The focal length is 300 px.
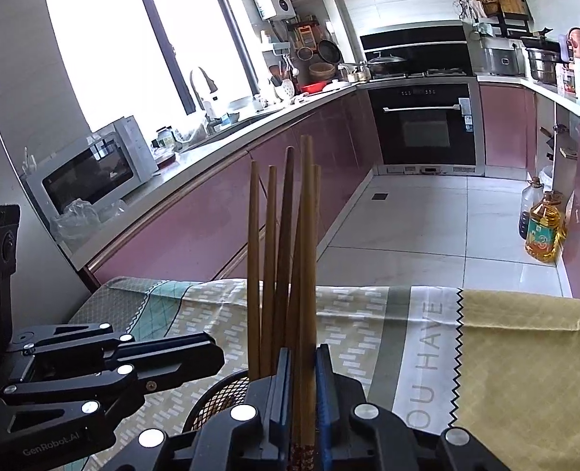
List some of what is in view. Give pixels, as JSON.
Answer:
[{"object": "plain yellow cloth", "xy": [565, 384]}]

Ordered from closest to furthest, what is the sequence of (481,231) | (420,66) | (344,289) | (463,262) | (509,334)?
1. (509,334)
2. (344,289)
3. (463,262)
4. (481,231)
5. (420,66)

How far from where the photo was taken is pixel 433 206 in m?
1.759

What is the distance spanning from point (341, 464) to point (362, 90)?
2.348 m

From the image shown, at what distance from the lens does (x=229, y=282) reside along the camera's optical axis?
1.247ft

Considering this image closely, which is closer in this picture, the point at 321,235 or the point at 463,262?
the point at 463,262

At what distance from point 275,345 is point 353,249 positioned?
5.060 feet

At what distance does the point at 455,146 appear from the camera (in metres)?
1.904

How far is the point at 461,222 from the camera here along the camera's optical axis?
154.1cm

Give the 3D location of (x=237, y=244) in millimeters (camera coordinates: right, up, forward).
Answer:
(-190, -32, 1073)

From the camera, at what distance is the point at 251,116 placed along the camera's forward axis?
1.793 meters

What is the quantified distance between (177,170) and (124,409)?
3.004 feet

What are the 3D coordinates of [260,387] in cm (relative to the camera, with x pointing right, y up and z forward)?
(-1.1, -5.2, 9.1)

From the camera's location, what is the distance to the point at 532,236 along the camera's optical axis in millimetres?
1092

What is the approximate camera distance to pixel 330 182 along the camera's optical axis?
1724mm

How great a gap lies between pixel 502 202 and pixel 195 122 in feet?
6.286

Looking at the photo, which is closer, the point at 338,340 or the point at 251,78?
the point at 338,340

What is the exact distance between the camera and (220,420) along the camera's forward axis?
69mm
